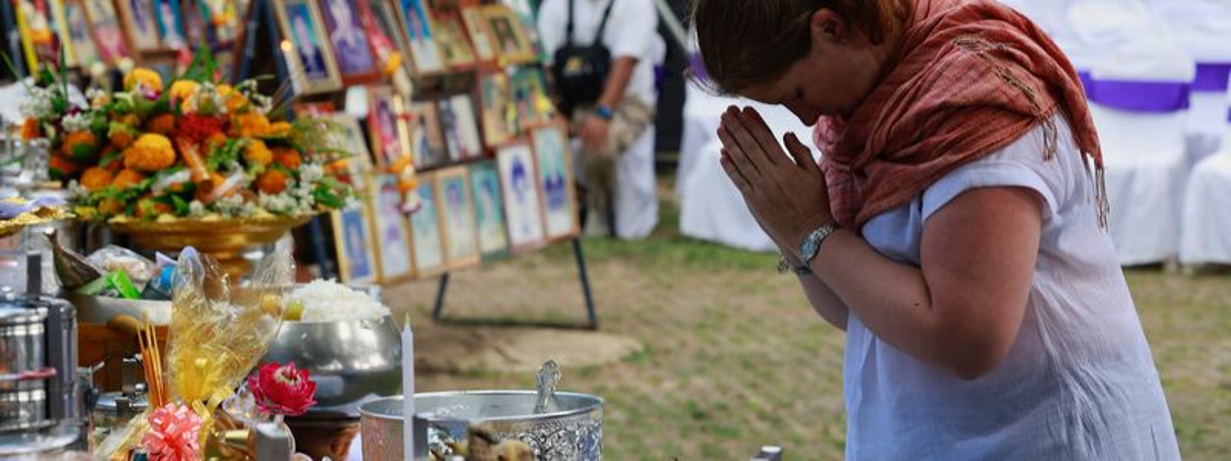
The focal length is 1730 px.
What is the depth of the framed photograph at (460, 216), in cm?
663.3
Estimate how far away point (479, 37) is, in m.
6.758
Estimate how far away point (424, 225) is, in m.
6.402
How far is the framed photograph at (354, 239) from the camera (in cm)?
572.3
